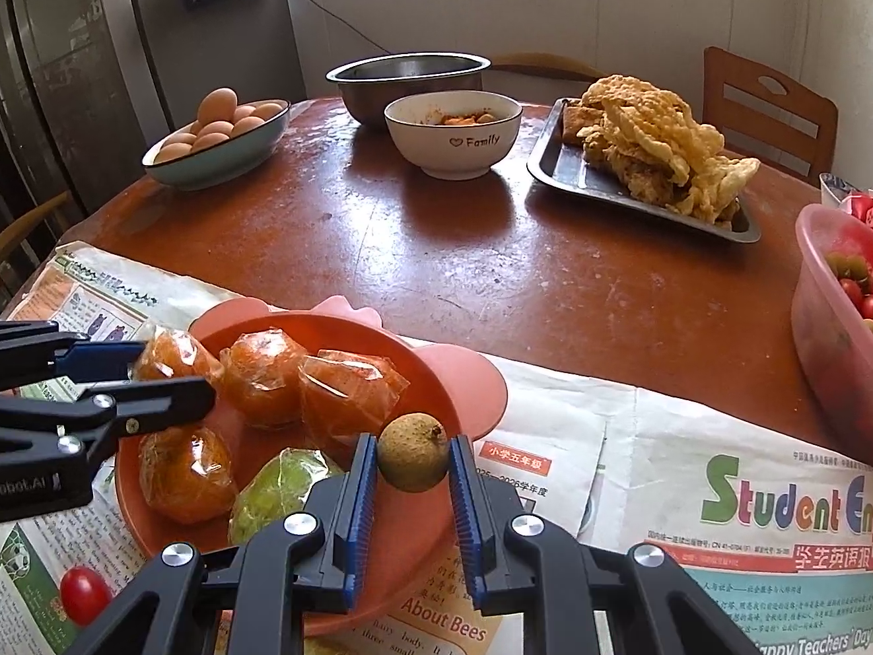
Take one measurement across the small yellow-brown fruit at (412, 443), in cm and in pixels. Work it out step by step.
Real size ≈ 2.4 cm
Opposite edges: (412, 413), (412, 492)
Size in pixels = 492 - 413 = 79 px
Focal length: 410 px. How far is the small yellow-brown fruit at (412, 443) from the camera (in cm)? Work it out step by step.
Distance from the camera = focal length × real size / size in pixels = 410 × 2.4 / 79 = 12.5 cm
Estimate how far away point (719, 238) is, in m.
0.225
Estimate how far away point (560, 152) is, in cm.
34.7
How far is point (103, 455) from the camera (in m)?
0.092
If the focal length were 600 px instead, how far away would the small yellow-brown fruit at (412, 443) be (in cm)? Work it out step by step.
Distance from the camera = focal length × real size / size in pixels = 600 × 2.4 / 79 = 18.2 cm
